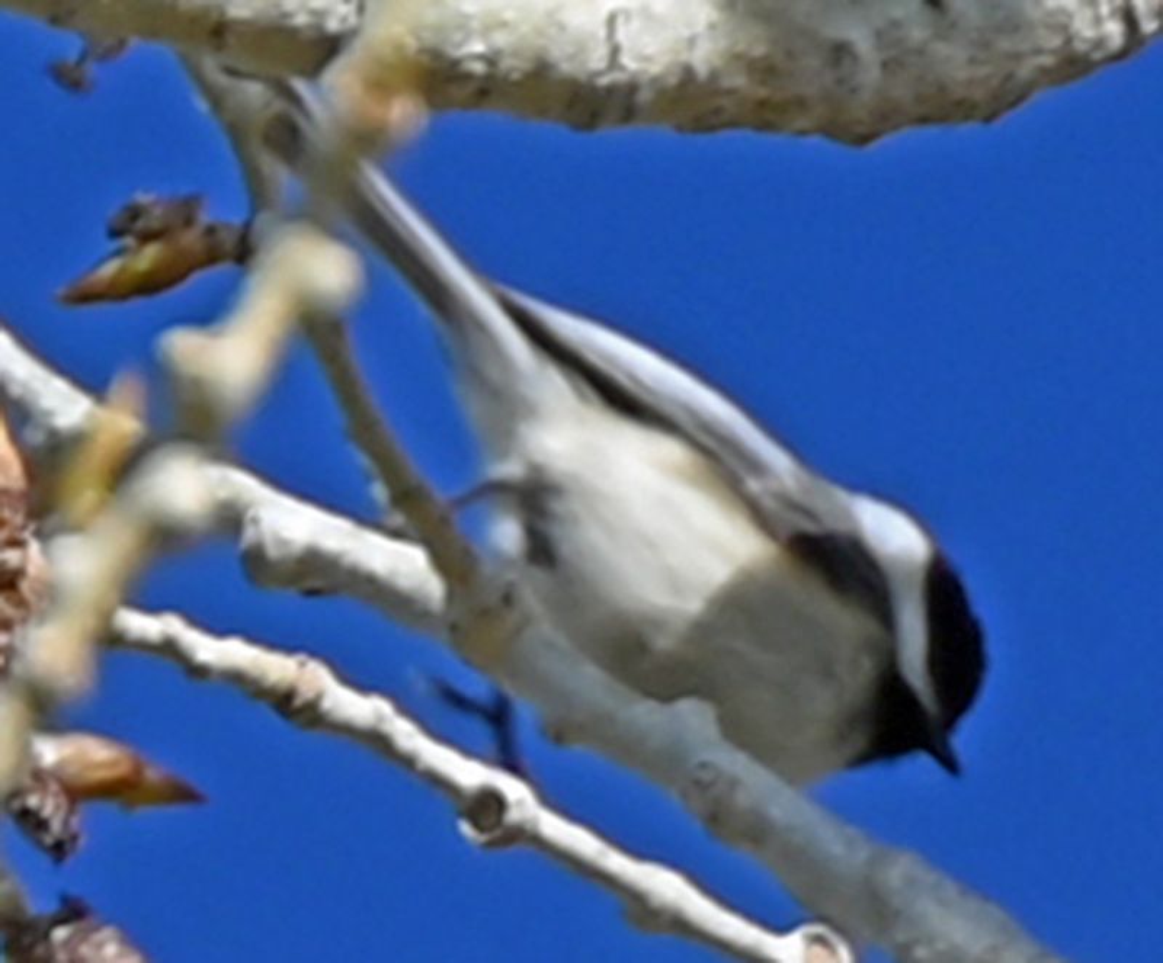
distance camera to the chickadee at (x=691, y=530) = 63.7 cm.
